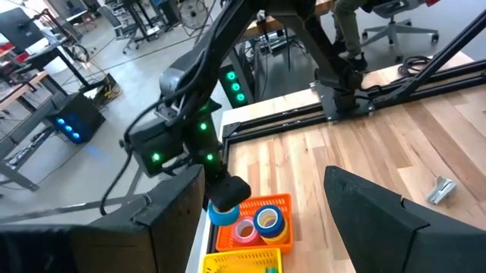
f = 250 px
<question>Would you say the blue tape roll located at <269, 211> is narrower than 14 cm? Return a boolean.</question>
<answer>true</answer>
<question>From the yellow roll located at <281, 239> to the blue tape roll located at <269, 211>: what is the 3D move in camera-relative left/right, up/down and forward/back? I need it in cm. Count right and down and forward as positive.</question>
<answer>[-2.0, -4.5, +3.4]</answer>
